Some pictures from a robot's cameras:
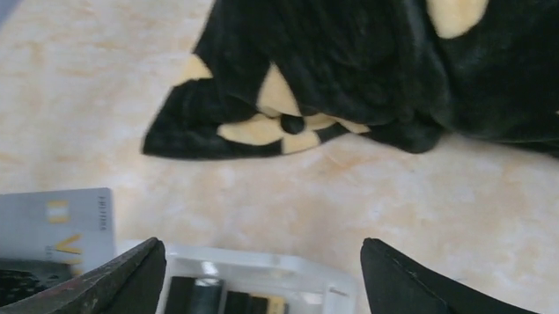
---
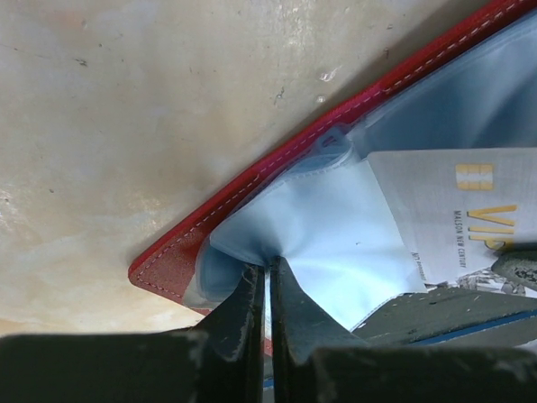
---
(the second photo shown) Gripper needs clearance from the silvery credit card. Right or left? Left.
